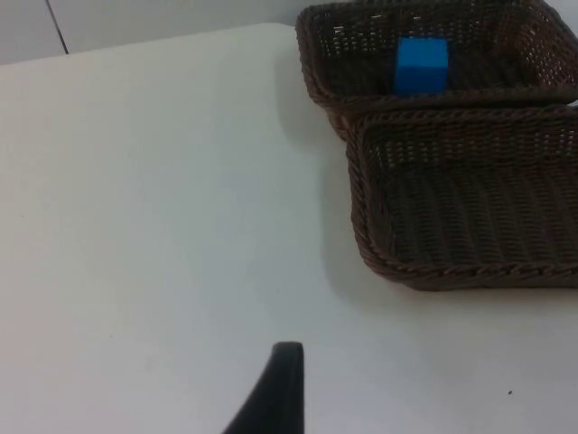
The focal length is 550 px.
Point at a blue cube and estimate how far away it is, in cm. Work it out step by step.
Pixel: (422, 58)
Edge pixels: (396, 67), (447, 67)
Apparent size = 447 - 396 = 51 px
Actual size ~ 5.1 cm
Distance = focal length * actual size / apparent size = 550 * 5.1 / 51 = 55.0 cm
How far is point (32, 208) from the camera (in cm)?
53.7
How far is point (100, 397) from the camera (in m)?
0.413
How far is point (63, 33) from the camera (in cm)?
68.6
